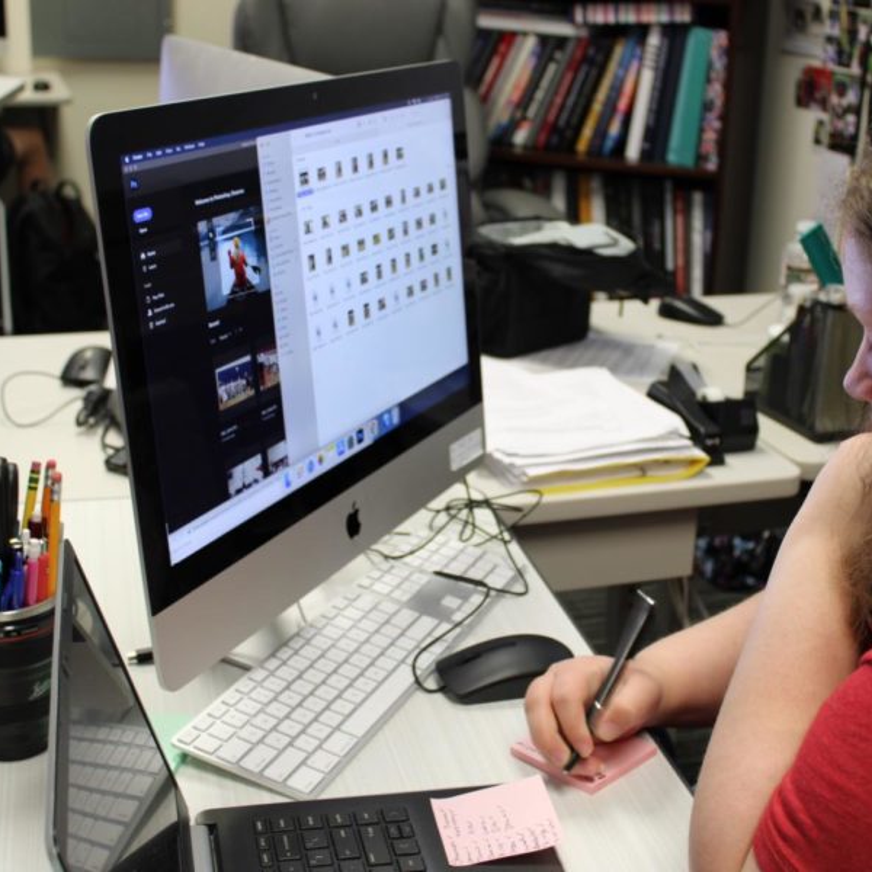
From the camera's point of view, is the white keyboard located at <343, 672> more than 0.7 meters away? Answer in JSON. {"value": true}
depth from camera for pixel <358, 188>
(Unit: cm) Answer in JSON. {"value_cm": 159}
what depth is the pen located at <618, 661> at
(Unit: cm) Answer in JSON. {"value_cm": 153}
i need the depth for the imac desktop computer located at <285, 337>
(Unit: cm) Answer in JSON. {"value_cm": 152}
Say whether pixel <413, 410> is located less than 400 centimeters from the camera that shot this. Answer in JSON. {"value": true}
